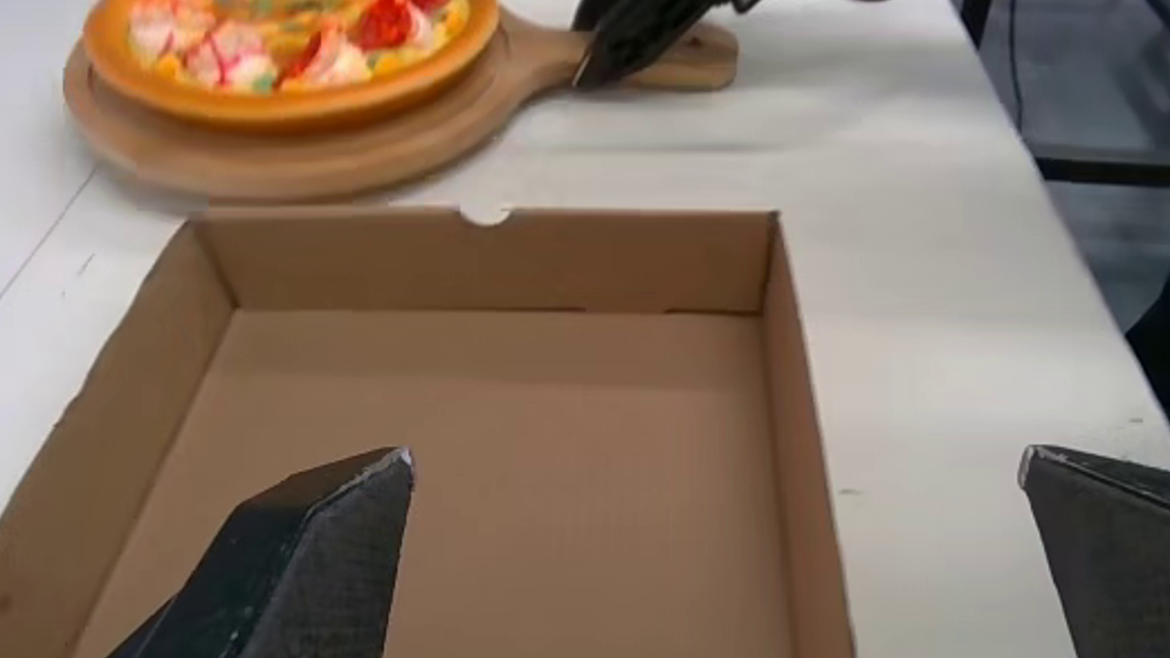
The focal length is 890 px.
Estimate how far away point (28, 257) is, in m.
0.315
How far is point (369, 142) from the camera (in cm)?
33.5
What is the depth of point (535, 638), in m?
0.224
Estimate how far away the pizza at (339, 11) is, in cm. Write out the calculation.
Actual size ≈ 13.7 cm
Endpoints: (131, 11), (470, 11)
Size in pixels = 470 - 131 = 339 px
Depth = focal length · actual size / size in pixels = 890 · 13.7 / 339 = 36.0 cm
